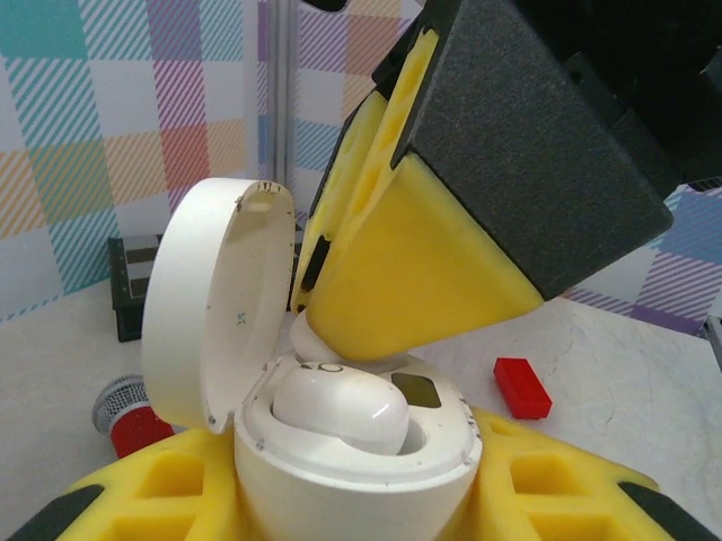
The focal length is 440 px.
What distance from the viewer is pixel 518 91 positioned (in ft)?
0.230

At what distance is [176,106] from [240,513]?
665 mm

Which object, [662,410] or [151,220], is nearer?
[662,410]

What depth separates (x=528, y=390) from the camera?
0.411 meters

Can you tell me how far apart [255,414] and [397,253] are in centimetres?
3.3

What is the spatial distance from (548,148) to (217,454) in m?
0.072

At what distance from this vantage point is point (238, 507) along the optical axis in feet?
0.200

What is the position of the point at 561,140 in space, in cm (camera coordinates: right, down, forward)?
(3.4, -2.2, 7.3)

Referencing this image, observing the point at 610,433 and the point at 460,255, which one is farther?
the point at 610,433

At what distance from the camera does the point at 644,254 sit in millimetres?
633

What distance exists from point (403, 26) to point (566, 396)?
57.0cm

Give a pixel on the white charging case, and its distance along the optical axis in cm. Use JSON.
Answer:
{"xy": [351, 473], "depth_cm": 5.3}

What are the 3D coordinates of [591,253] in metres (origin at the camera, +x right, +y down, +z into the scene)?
(0.040, -0.003, 0.075)

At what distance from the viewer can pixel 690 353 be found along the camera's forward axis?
0.531 m

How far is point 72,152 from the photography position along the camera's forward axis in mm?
510

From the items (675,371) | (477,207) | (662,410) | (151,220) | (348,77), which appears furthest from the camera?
(348,77)

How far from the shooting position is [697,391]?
0.467 metres

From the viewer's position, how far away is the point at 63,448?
0.337 meters
